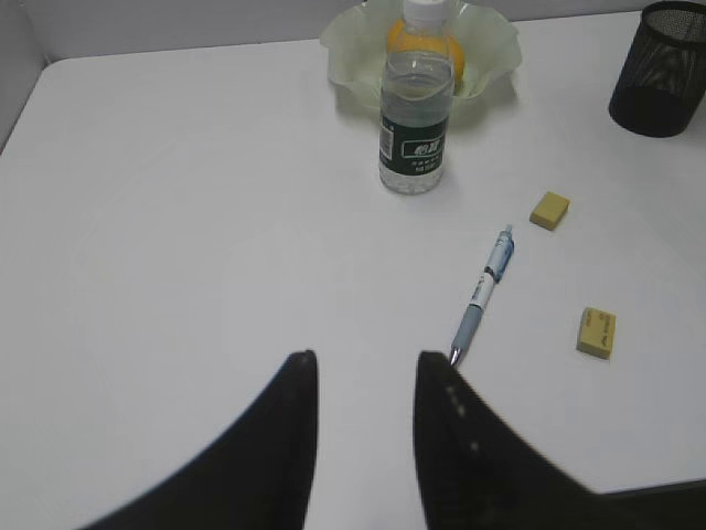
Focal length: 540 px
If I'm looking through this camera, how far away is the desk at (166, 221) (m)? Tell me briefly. Roughly 0.486 m.
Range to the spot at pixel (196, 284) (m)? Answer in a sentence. That's 0.439 m.
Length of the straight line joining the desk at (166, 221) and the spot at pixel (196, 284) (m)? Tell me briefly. ~0.082 m
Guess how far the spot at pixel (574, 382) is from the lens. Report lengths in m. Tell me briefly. Around 0.374 m.
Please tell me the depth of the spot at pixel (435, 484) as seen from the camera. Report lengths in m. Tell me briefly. Estimated at 0.096 m.
